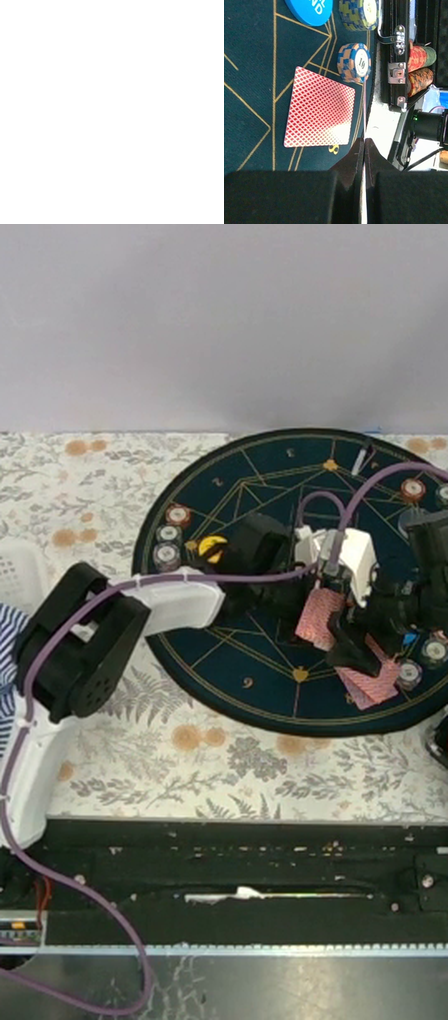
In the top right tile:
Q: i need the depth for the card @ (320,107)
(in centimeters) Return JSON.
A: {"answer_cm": 18.7}
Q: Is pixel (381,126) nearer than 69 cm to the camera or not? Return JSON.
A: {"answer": true}
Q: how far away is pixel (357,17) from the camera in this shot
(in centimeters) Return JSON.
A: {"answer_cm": 19.0}
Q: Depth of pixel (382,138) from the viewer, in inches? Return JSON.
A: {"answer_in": 13.1}
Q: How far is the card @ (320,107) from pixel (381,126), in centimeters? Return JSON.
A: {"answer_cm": 15.9}
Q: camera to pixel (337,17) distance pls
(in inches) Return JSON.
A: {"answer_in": 7.6}
